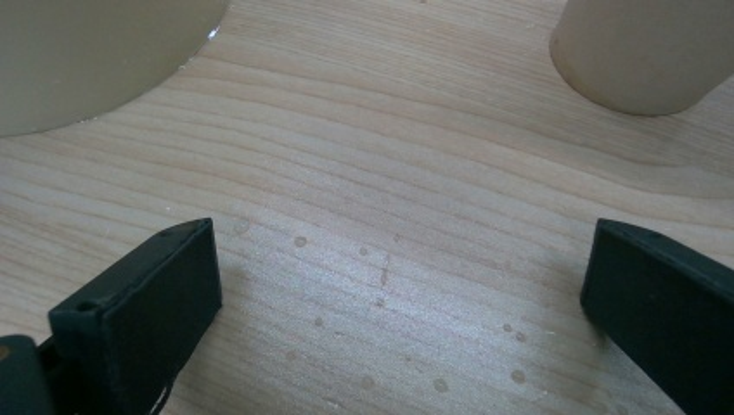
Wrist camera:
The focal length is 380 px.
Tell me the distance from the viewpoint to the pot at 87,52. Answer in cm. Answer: 10.9 cm
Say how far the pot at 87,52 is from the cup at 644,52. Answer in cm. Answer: 15.9 cm
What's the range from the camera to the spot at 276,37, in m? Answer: 0.141 m
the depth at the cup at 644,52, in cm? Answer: 10.3 cm
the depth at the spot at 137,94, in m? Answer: 0.127 m
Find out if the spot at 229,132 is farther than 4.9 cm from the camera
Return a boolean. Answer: True
